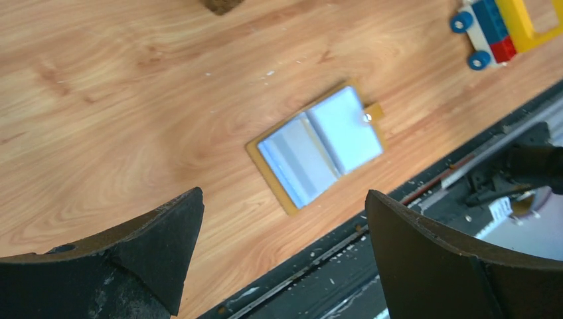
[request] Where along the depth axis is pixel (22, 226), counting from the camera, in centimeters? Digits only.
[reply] 26.2
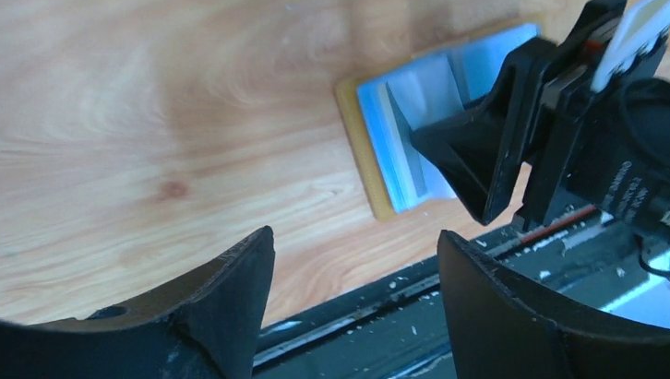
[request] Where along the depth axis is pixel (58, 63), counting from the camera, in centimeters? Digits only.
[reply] 20.4
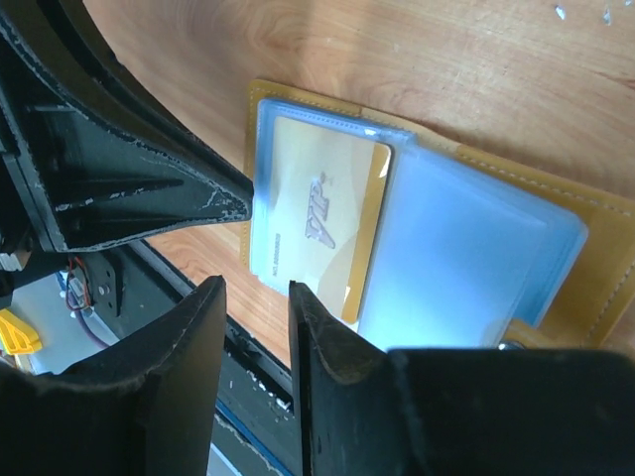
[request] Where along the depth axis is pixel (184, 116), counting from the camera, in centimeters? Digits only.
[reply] 23.2
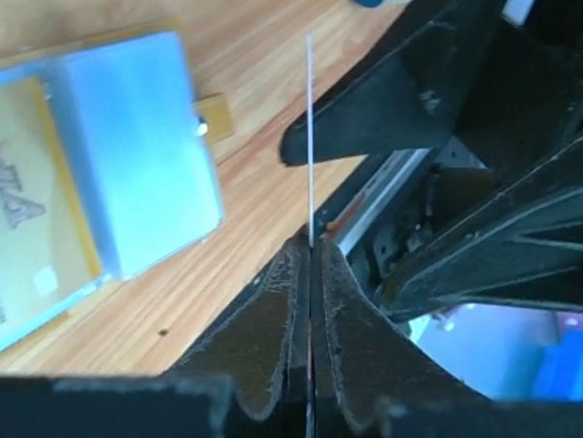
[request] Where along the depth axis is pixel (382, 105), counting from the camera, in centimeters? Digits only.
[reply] 21.9
